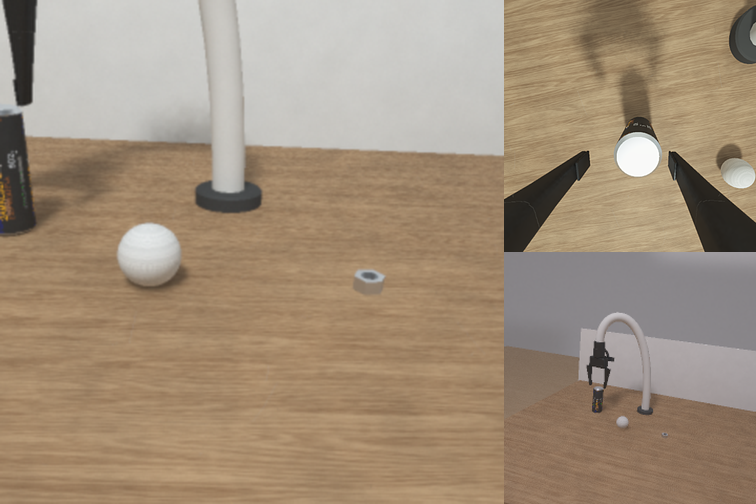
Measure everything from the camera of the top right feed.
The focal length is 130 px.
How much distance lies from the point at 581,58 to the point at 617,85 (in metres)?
0.078

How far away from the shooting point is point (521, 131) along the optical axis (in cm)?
29.4

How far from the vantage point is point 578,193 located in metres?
0.314

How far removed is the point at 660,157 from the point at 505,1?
1.163 feet

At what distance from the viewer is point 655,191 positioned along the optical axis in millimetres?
299

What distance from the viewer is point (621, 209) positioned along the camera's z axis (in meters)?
0.315

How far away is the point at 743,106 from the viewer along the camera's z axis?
0.247 meters

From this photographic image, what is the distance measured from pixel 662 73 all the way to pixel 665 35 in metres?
0.065

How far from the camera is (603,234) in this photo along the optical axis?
332mm

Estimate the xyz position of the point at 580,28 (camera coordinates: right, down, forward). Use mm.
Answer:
(-84, -171, 247)

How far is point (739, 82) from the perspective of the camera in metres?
0.239

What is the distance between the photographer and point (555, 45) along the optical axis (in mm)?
256

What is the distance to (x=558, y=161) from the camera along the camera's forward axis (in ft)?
0.990

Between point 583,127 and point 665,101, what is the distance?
0.171 m

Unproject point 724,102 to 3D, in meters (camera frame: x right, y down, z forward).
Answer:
(0.189, -0.048, 0.248)

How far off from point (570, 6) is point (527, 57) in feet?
0.382

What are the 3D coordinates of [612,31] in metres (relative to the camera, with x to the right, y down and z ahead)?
(-0.028, -0.167, 0.243)

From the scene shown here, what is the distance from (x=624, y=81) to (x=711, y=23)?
18.6 cm
